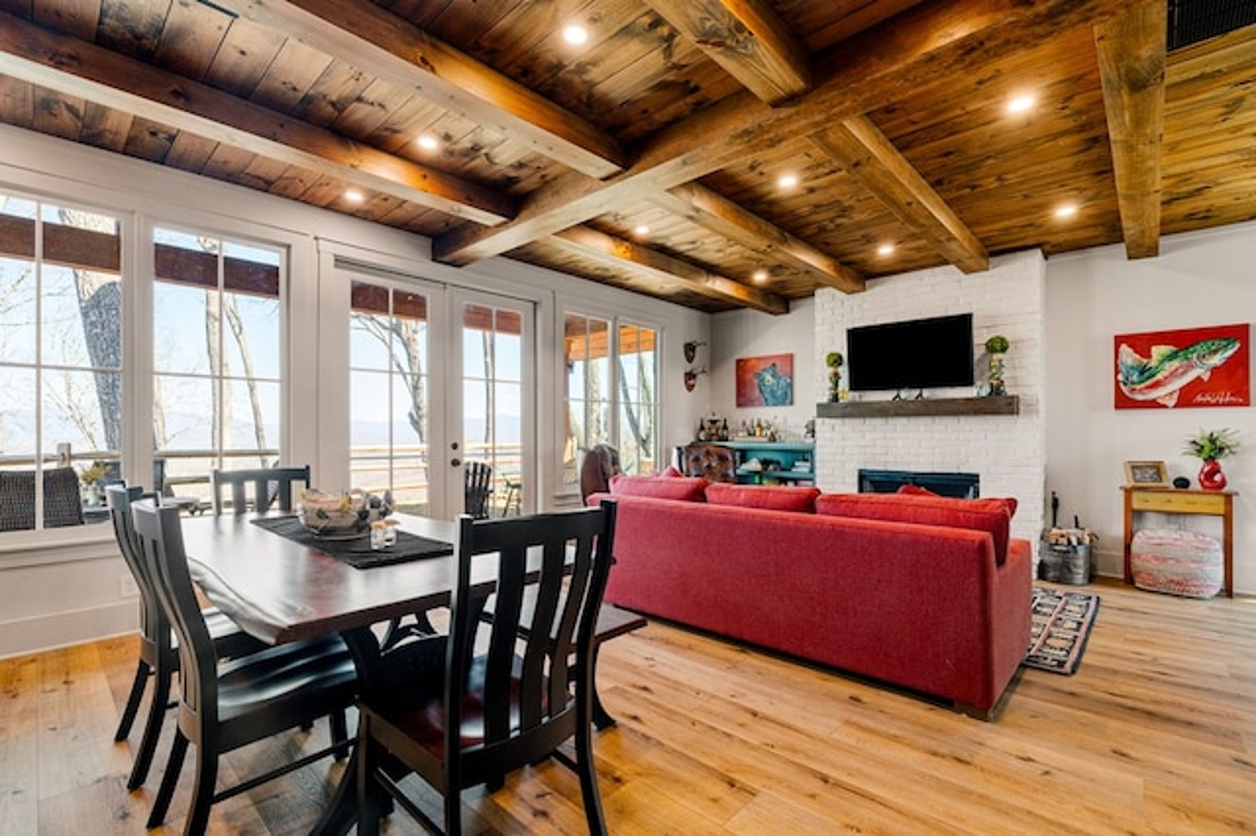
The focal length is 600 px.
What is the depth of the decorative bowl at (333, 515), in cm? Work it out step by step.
Endpoints: (297, 508), (369, 514)
Actual size ≈ 26.9 cm
Apparent size = √((369 − 297)² + (514 − 508)²) = 72 px
Distance from the camera = focal length × actual size ÷ apparent size = 600 × 26.9 ÷ 72 = 224.2 cm
